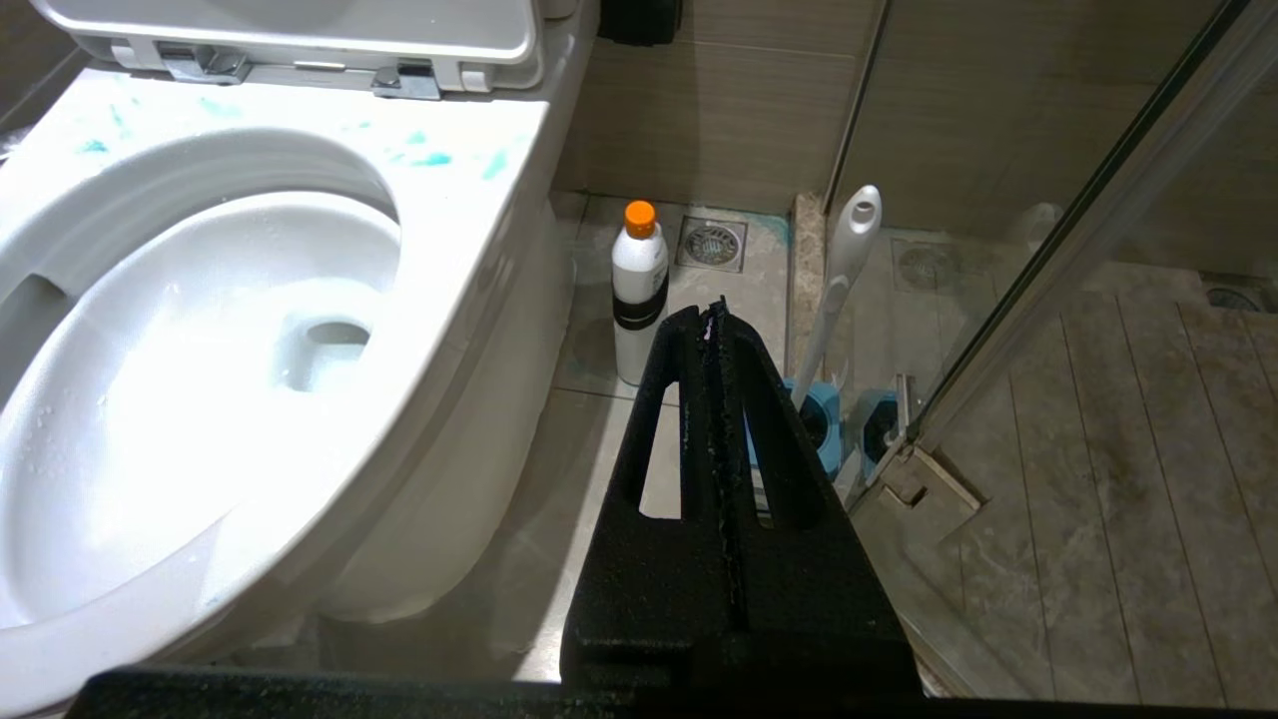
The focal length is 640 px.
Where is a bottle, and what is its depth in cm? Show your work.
Pixel: (641, 258)
Edge pixels: (613, 293), (667, 293)
Apparent size = 667 - 613 = 54 px
Actual size ≈ 6.1 cm
Depth = focal length × actual size / apparent size = 640 × 6.1 / 54 = 72.3 cm
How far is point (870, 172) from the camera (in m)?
0.841
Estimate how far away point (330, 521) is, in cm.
35.5
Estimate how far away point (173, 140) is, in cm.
49.0
